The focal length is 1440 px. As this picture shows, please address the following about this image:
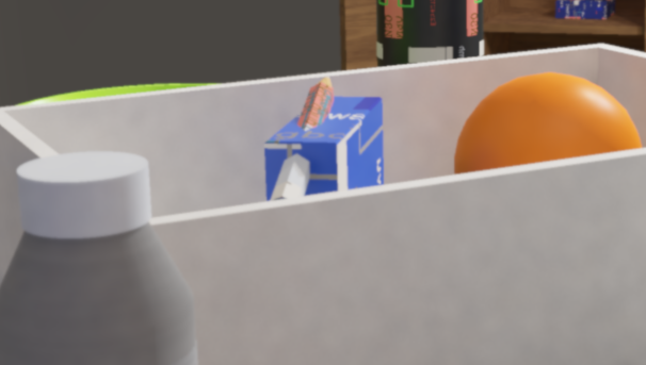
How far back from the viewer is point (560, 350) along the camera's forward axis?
0.477 meters

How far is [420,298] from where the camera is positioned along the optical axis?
450 millimetres

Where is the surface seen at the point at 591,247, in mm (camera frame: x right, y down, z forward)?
(88, 21, 473)

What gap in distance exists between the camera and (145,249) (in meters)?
0.330

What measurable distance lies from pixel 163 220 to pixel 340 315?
0.065 metres

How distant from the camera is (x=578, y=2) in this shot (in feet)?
7.376

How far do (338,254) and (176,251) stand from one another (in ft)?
0.169

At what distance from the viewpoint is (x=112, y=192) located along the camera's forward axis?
12.66 inches

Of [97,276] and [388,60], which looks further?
[388,60]

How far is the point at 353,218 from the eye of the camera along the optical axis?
17.10 inches

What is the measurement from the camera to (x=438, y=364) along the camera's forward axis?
45.8cm

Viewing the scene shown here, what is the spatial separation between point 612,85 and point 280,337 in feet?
1.011

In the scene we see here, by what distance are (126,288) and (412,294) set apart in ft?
0.476

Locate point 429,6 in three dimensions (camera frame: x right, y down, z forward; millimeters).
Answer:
(59, -98, 803)

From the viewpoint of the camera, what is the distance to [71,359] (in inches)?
12.57

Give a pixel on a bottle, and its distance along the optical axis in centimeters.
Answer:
[92, 302], 32.0 centimeters
